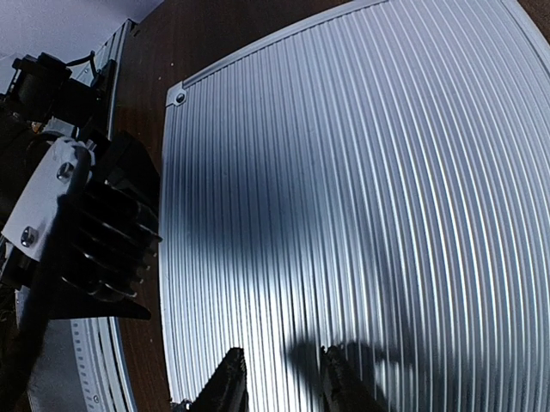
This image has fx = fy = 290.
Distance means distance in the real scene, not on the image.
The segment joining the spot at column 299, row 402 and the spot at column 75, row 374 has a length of 38.4 centimeters.
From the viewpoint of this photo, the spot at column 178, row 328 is 12.9 centimeters away.
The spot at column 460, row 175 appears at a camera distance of 8.3 centimeters.
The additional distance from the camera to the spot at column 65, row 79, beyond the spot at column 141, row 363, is 6.5 centimeters.
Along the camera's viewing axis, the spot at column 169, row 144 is 16.0 centimeters out.
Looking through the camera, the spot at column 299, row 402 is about 9.2 centimeters away.
